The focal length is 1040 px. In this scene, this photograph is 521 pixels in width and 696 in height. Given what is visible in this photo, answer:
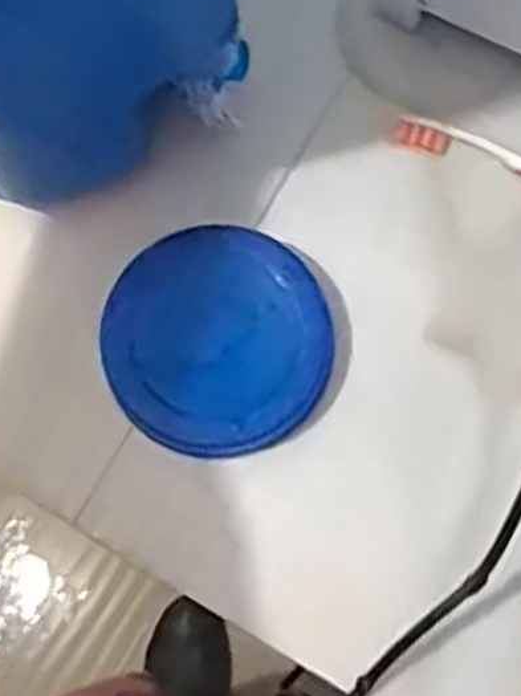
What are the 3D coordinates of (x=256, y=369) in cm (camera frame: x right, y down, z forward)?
(-0.2, 1.1, 53.9)

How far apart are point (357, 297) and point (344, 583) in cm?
15.6

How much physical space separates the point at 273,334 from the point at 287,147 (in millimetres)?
114

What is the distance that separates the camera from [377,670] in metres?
0.51

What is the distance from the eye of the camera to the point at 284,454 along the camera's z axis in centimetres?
55.2

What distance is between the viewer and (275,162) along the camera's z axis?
0.58m

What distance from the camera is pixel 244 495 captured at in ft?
1.78

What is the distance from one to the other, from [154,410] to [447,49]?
258 millimetres

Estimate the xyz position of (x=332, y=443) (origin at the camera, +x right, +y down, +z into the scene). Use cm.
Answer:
(3.8, 5.1, 55.4)

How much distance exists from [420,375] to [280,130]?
0.16m

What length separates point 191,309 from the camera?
54.4 centimetres

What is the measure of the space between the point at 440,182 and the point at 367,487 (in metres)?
0.18

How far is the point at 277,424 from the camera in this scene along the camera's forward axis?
1.750 ft

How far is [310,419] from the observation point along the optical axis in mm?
558

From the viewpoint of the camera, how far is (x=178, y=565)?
941 mm

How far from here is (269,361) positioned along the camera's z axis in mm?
539

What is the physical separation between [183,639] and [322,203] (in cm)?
89.9

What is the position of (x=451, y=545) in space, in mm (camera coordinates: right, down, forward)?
(98, 101, 531)
